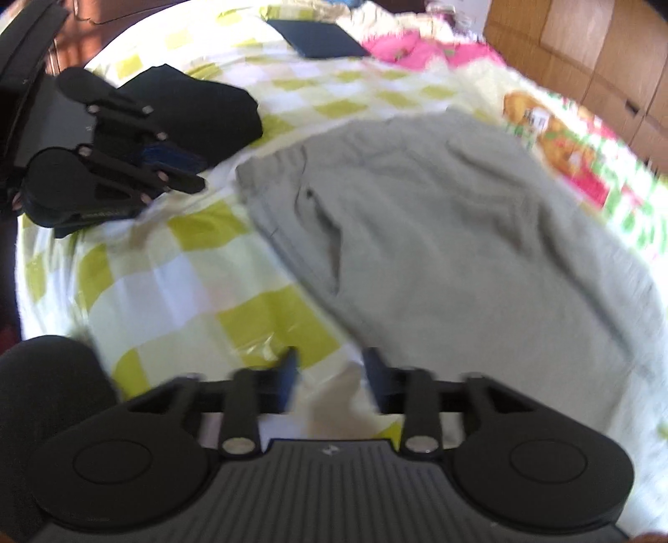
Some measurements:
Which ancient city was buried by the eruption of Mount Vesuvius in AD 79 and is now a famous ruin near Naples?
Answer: Pompeii was buried by the eruption of Mount Vesuvius in AD 79.
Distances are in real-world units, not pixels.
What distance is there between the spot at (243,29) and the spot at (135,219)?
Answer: 0.499 m.
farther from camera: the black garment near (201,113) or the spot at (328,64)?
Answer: The spot at (328,64).
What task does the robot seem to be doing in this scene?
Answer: Handling or folding clothes
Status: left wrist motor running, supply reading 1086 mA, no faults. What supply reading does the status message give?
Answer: 1086 mA
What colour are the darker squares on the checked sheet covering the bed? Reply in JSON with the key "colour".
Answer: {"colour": "yellow-green"}
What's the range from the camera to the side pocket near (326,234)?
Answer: 0.224 m.
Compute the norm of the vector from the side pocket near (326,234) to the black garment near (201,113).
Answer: 0.200 m.
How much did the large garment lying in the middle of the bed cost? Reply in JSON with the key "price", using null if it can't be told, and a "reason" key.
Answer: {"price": null, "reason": "The photo can't show what the garment cost."}
